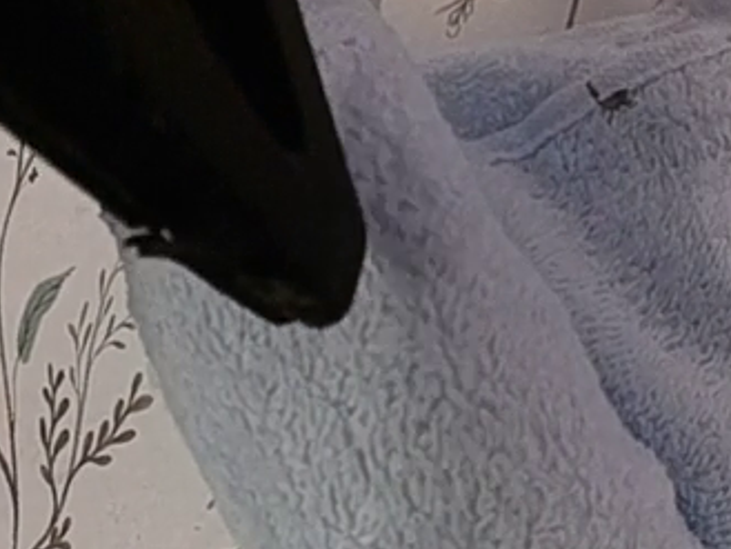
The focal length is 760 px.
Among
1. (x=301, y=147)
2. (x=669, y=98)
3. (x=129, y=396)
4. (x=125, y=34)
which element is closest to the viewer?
(x=125, y=34)

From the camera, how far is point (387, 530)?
0.241 feet

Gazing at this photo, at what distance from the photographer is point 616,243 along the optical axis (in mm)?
122

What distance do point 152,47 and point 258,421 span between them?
44 millimetres

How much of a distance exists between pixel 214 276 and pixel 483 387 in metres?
0.029

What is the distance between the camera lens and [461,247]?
0.076 metres

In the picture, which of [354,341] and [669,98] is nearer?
[354,341]

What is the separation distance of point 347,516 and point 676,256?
7.3 cm

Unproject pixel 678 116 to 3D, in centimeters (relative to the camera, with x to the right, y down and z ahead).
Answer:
(5.3, -2.8, 12.1)

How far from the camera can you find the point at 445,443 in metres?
0.073

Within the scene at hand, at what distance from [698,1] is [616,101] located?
2.8cm

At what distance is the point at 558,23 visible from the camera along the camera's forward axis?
0.146 m

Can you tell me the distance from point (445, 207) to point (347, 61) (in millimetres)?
19

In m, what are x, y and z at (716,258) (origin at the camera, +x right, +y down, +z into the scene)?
(0.056, -0.003, 0.112)

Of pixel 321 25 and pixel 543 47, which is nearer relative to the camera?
pixel 321 25

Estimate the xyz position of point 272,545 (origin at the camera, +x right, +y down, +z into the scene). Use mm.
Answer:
(-11, 29, 78)

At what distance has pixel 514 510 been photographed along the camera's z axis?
73 mm

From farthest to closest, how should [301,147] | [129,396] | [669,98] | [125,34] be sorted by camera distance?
[129,396]
[669,98]
[301,147]
[125,34]

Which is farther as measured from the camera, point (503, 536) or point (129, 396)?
point (129, 396)

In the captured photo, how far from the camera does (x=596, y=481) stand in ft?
0.244

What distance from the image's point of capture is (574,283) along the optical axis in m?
0.125

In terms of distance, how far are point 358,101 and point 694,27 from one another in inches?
3.13

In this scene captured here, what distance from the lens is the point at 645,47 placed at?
12.5cm
